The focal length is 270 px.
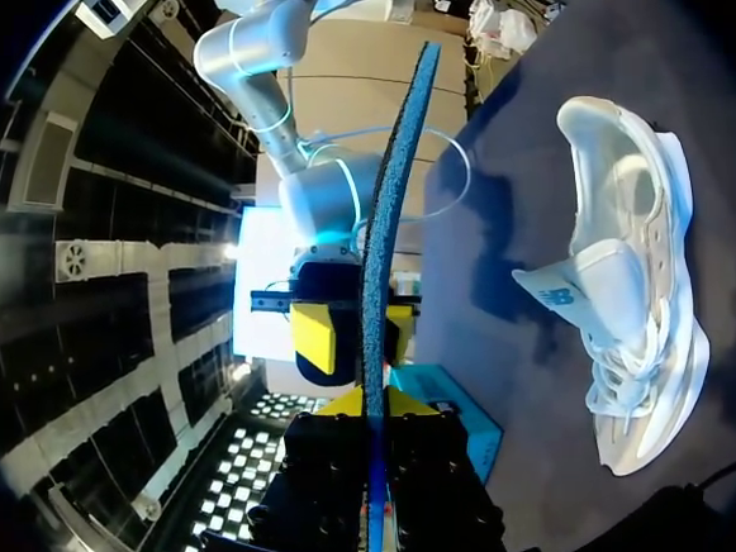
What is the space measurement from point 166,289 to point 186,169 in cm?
231.2

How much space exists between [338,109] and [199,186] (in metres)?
4.086

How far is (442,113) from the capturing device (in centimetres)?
204.7

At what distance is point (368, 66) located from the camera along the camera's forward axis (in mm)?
1924

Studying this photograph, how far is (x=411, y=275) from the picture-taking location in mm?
1857

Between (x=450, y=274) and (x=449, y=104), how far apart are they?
7.079 feet

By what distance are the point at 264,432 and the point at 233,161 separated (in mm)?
6707

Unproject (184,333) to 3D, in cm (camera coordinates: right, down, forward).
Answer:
(-377.8, 114.0, 446.6)

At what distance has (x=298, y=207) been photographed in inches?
13.20

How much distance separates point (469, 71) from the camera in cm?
196.3

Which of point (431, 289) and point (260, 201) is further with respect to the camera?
point (260, 201)

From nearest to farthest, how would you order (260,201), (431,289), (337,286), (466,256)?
(337,286) → (466,256) → (431,289) → (260,201)

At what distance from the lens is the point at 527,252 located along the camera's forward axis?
1.147 feet

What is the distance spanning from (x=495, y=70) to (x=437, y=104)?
2.162 ft

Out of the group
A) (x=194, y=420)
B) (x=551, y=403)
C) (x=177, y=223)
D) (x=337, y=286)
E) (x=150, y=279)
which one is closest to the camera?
(x=337, y=286)

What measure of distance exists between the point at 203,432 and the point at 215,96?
7.549 metres

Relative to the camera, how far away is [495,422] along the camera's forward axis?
1.208ft

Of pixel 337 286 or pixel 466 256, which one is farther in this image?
pixel 466 256

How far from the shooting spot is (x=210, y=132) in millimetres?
4388

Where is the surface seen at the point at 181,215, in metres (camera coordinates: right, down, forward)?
(-3.590, -1.185, 4.167)

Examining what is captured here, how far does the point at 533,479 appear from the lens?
0.229 meters

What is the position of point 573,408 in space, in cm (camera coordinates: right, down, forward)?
(23.1, 14.8, 20.9)

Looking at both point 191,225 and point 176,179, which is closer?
point 176,179
